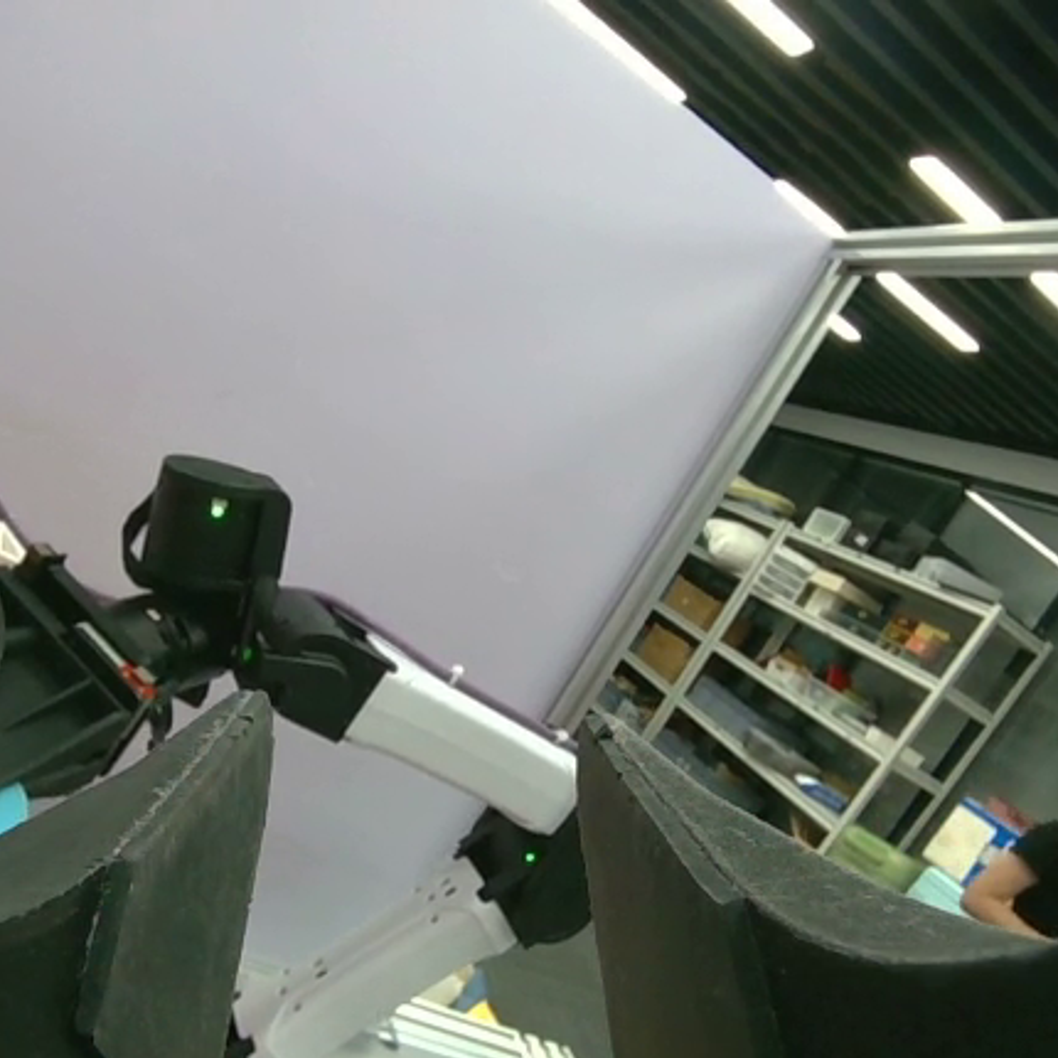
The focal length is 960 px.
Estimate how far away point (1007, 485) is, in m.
4.396
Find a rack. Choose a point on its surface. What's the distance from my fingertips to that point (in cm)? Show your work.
Where the fingertips would meet: at (419, 719), depth ≈ 14.9 cm
Rack: at (953, 707), depth ≈ 409.2 cm
Forward = object depth - fingertip depth = 409.2 - 14.9 = 394.3 cm
Right of the fingertips ≈ 227.4 cm
Down from the fingertips ≈ 44.5 cm
Total distance = √(forward² + right² + down²) = √(394.3² + 227.4² + 44.5²) = 457.3 cm
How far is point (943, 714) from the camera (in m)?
4.113
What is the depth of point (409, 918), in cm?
64.5
